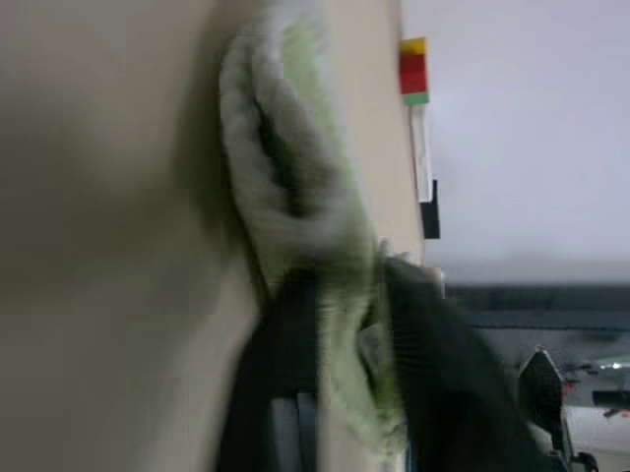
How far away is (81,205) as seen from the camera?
0.218 ft

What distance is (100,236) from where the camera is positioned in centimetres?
7.0

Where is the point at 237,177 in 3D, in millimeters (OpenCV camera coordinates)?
(-17, -13, 85)

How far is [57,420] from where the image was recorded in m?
0.062

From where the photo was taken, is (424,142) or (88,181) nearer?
(88,181)

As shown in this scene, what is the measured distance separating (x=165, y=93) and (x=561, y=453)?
325mm

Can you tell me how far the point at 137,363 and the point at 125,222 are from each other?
28 millimetres

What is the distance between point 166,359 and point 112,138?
4.6cm

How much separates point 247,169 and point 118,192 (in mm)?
26

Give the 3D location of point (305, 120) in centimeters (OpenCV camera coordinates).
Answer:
(-0.2, -2.5, 8.1)

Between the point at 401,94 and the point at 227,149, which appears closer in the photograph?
the point at 227,149

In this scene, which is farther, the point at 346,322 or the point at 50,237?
the point at 346,322

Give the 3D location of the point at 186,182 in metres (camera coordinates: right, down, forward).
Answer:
(-0.028, -0.012, 0.086)

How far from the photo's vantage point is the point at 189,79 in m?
0.087

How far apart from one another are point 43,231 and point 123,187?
1.7 centimetres

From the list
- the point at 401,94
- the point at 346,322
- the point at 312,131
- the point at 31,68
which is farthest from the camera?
the point at 401,94

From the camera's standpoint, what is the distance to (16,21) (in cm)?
5.6

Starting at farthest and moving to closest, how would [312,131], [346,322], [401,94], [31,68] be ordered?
[401,94], [346,322], [312,131], [31,68]

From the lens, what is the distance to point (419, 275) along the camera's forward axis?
81mm

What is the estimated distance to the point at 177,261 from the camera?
86mm

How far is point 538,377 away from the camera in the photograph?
0.893 feet

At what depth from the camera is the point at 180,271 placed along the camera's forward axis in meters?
0.086
